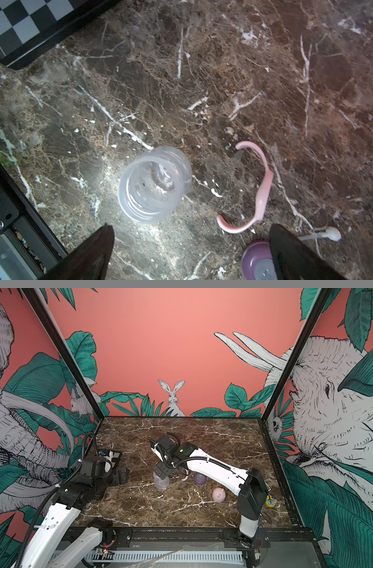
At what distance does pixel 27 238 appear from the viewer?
0.26 m

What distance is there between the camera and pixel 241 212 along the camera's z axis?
26.0 cm

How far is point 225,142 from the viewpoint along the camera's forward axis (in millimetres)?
268

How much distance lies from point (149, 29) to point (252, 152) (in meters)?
0.27

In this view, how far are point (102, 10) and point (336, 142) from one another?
458 millimetres

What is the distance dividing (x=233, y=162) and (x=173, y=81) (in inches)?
6.55

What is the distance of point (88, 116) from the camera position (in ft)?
0.90

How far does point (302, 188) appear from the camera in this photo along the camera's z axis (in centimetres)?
26.2

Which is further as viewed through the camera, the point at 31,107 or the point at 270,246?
the point at 31,107

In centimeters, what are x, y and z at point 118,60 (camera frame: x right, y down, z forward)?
(-11.8, -13.0, 28.0)

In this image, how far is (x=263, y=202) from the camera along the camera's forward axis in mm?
200

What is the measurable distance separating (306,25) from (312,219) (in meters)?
0.32

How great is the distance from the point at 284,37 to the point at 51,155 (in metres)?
0.45

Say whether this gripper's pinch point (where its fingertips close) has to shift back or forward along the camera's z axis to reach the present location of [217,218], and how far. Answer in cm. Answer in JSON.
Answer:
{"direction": "forward", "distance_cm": 16.3}

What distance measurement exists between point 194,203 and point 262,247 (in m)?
0.12

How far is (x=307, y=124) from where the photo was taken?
26.9 centimetres

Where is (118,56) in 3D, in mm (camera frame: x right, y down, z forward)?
(-119, -136, 280)

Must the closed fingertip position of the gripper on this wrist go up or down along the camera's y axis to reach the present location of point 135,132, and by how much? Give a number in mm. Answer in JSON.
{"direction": "up", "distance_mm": 65}

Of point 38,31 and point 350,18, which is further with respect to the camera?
point 350,18

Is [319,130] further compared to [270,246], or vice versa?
[319,130]

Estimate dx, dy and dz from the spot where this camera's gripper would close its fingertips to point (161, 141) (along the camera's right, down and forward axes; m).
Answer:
(-0.045, -0.050, 0.175)

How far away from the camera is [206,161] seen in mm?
266

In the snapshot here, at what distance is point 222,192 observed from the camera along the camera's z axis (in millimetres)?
263

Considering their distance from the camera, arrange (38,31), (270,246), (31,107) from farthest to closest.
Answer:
(31,107) > (38,31) > (270,246)

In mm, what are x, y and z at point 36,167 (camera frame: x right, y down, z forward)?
(-254, 43, 267)

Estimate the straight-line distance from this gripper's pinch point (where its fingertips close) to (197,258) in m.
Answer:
0.21

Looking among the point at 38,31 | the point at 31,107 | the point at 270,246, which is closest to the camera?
the point at 270,246
